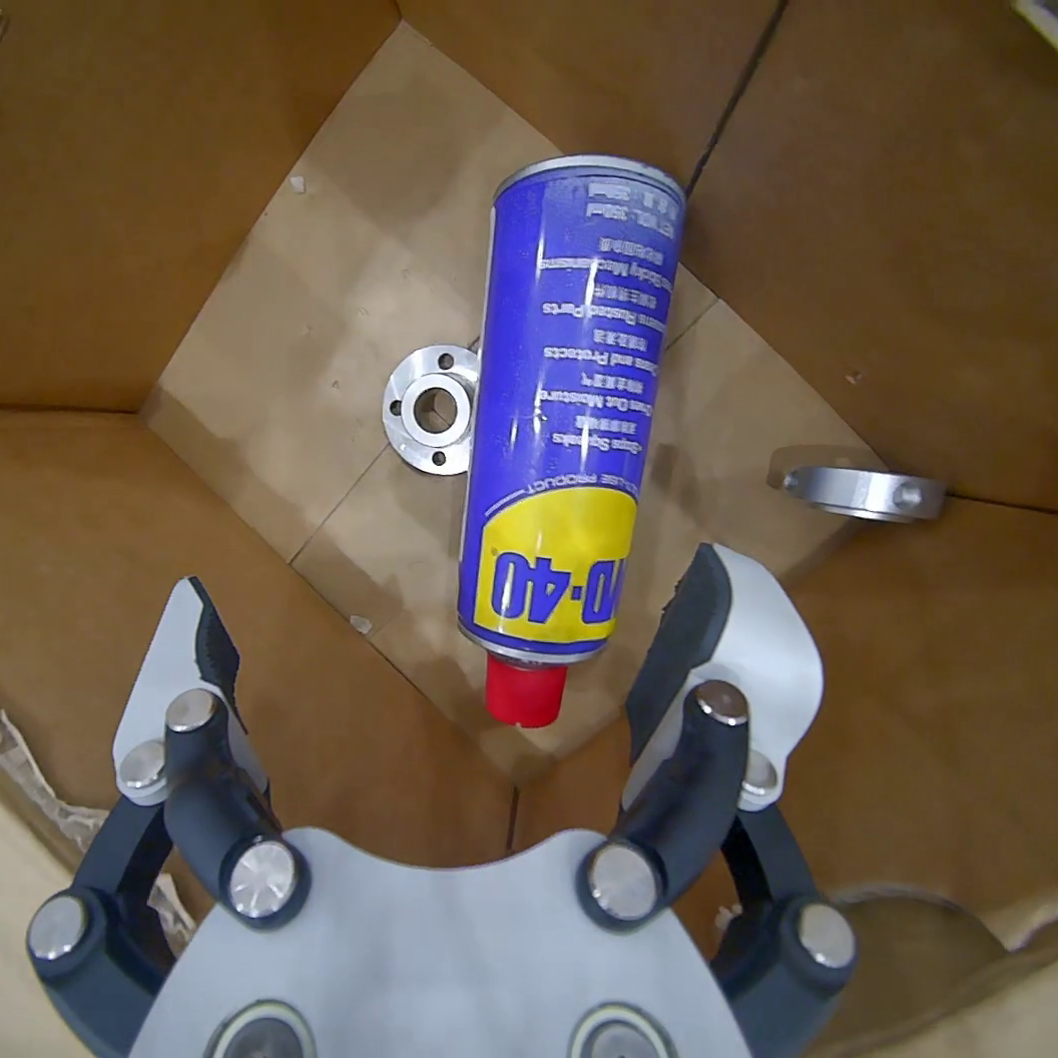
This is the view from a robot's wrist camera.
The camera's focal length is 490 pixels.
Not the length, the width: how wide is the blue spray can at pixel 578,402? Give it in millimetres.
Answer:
Approx. 60mm
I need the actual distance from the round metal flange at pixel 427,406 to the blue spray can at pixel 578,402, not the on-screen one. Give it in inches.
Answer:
Approx. 3.5in
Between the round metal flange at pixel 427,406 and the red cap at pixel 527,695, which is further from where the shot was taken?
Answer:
The round metal flange
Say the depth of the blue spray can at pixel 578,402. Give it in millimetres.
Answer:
Approx. 154mm
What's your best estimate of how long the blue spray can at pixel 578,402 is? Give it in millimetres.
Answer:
Approx. 199mm
